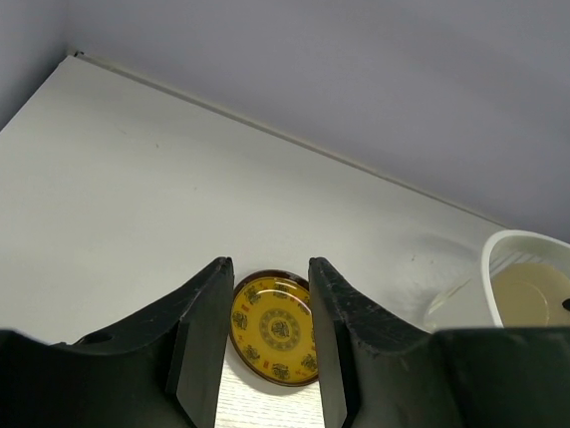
Estimate how far from the lens the point at 486,301 is. [mm] Roughly is fine. Tell me briefly. Answer: The point at 486,301 is at a depth of 436 mm.
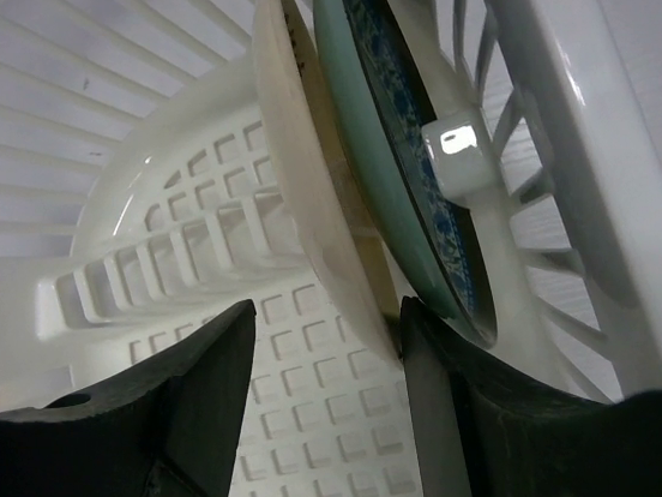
Estimate how far from the lens the point at 188,76 is. [mm] Roughly is fine. Tell me briefly. Answer: The point at 188,76 is at a depth of 304 mm.
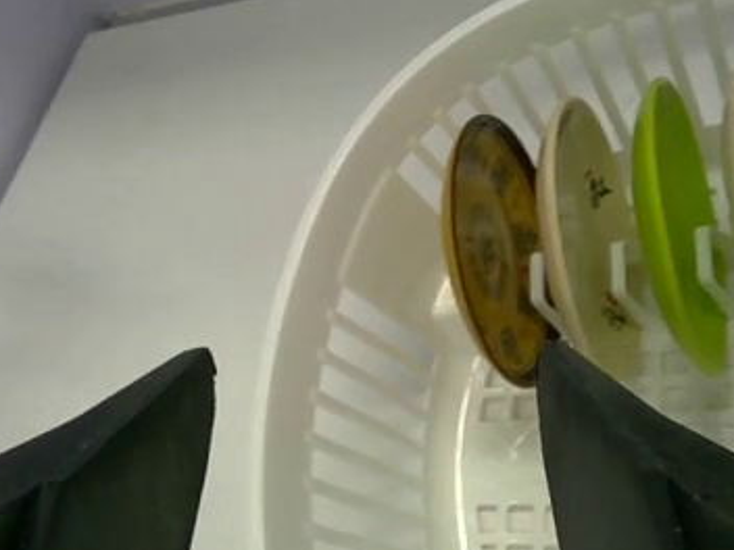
Estimate how far from the lens the point at 76,398 is. [mm] Roughly is fine. Tell me briefly. Answer: The point at 76,398 is at a depth of 691 mm.
